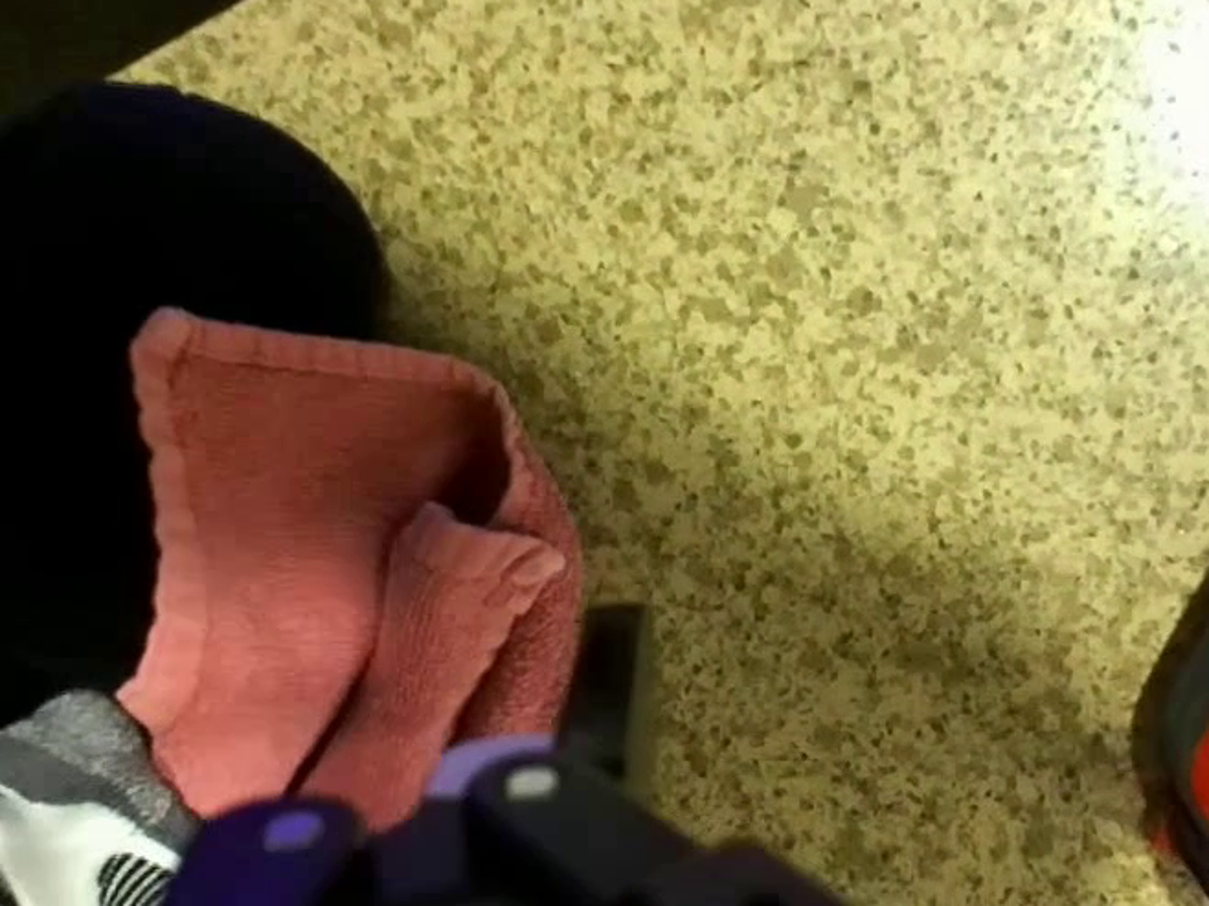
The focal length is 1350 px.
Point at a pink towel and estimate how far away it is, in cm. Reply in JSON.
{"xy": [368, 596], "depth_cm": 33.8}
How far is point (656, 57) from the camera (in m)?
0.355
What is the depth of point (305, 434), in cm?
33.2
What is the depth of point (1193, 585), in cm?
35.1
